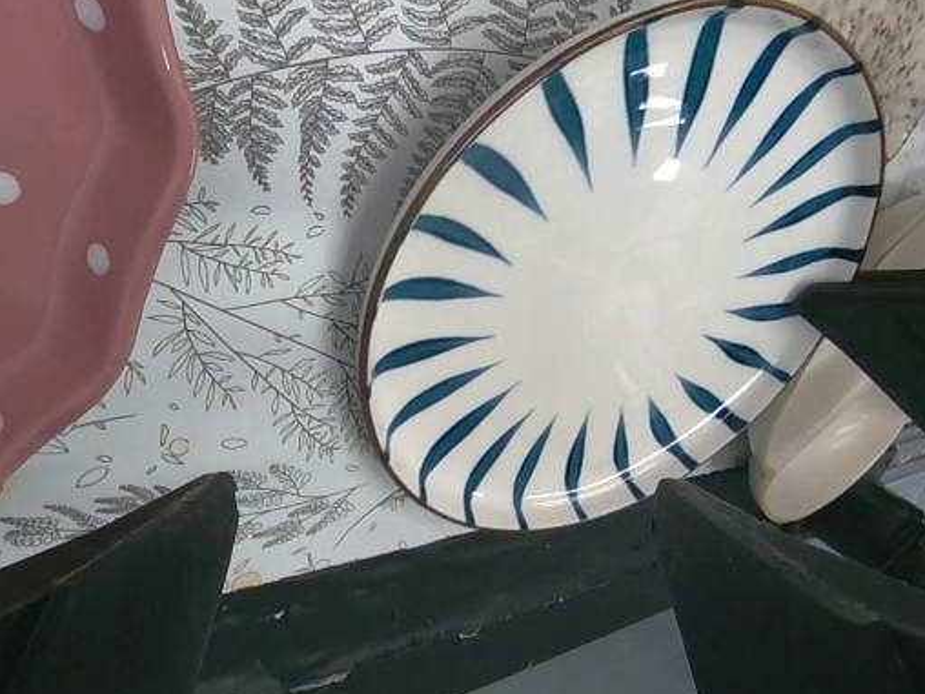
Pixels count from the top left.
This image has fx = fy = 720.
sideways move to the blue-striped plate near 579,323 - 4.8 cm to the right
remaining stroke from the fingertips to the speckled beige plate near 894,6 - 21.9 cm
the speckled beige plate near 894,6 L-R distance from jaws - 17.6 cm to the right
